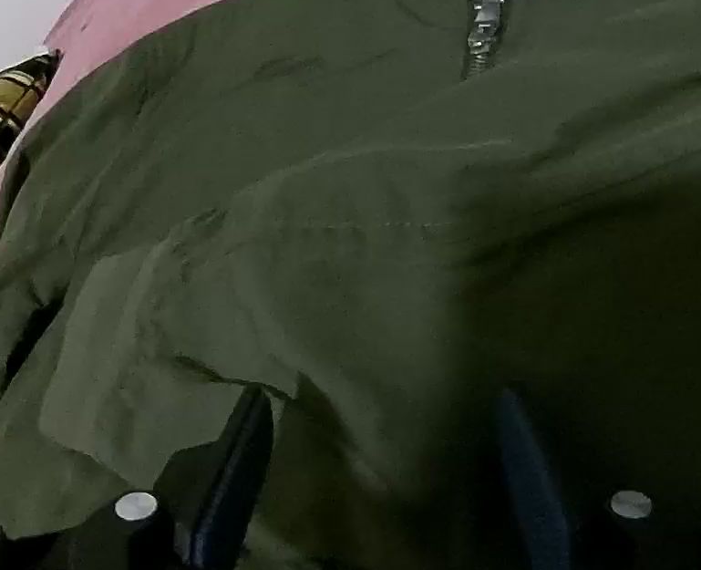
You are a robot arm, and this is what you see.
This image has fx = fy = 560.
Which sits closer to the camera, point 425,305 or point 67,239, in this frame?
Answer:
Point 425,305
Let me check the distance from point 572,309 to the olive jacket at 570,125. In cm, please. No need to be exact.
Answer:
Approx. 5 cm
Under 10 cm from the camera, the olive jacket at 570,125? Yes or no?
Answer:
No
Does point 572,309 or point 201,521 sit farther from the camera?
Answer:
Point 572,309
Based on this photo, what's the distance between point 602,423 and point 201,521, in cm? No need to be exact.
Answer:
Approx. 8 cm
